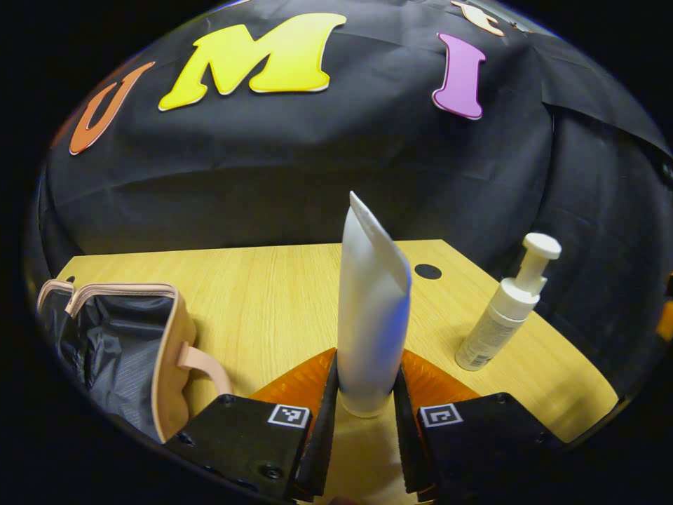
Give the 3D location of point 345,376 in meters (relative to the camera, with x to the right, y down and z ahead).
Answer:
(0.002, 0.075, 0.102)

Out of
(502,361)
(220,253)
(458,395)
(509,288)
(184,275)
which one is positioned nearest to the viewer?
(458,395)

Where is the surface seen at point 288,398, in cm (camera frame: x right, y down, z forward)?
(-2.5, 7.3, 7.8)

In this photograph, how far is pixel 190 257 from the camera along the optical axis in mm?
392

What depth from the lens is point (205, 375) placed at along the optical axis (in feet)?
0.584

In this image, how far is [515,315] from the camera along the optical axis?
132 mm

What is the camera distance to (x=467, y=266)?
42.9cm

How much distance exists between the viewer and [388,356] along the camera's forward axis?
0.291ft

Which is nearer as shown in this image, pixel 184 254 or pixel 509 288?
pixel 509 288

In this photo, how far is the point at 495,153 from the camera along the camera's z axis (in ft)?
1.370

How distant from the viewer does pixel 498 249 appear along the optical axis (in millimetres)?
591

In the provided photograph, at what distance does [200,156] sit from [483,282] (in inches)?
24.36

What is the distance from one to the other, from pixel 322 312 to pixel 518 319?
23.9 centimetres

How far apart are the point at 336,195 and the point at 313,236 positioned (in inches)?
4.39

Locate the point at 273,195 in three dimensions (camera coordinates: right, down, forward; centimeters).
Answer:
(-12.3, -12.3, 40.5)

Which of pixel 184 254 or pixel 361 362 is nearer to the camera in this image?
pixel 361 362

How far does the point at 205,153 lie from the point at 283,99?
17.8cm

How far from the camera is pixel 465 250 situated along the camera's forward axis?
22.46 inches

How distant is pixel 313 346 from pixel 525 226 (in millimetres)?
765

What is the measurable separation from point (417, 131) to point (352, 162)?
0.163m

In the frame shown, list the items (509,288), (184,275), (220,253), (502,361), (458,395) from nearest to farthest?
(458,395)
(509,288)
(502,361)
(184,275)
(220,253)

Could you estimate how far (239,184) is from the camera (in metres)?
0.374
